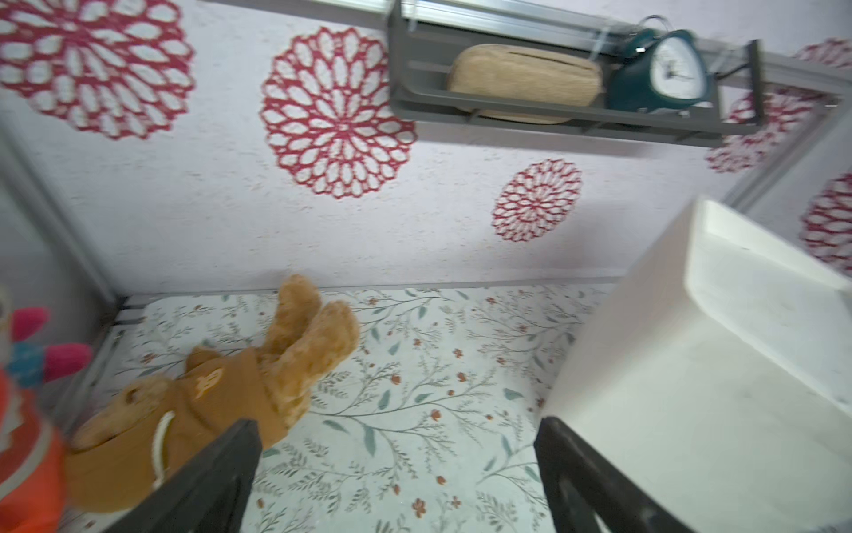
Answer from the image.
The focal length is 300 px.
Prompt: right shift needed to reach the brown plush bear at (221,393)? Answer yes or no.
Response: No.

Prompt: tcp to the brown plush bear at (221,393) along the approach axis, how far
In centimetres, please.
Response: 16.1

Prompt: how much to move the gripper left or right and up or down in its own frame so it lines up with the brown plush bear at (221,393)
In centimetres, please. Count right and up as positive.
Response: [-19.6, -16.9]

